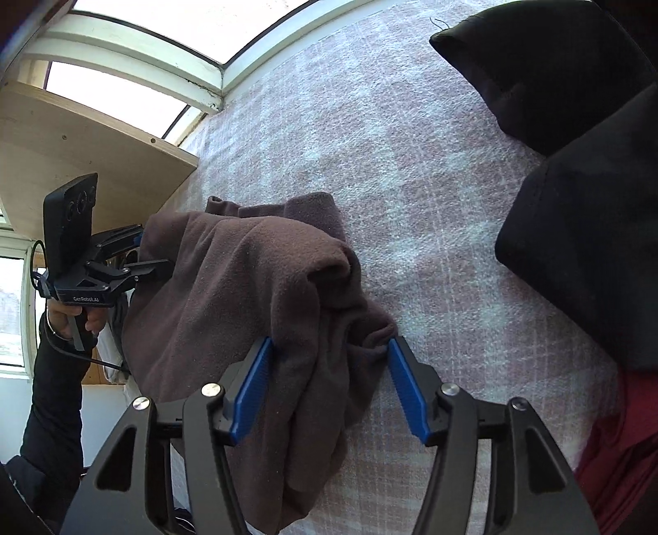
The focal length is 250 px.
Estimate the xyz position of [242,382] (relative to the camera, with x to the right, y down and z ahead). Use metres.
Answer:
(-0.032, 0.039, 0.083)

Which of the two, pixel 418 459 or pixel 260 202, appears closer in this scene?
pixel 418 459

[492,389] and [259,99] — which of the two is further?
[259,99]

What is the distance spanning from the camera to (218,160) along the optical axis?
0.255 meters

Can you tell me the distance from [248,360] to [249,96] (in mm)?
296

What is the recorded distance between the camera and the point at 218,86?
0.262 metres

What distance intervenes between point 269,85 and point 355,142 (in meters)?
0.162

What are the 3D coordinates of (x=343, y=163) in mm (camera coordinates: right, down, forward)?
(9, -75, 161)

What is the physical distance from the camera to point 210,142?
0.905ft

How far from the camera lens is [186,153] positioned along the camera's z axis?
10.92 inches

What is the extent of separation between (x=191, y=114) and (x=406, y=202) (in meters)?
0.384

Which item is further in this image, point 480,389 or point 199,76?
point 199,76

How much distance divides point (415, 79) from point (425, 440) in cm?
20.4

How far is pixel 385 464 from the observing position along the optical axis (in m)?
0.131

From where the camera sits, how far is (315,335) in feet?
0.366

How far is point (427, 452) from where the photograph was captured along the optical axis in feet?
0.387

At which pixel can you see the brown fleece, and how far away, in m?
(255, 296), 0.125 m

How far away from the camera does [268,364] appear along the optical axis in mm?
110
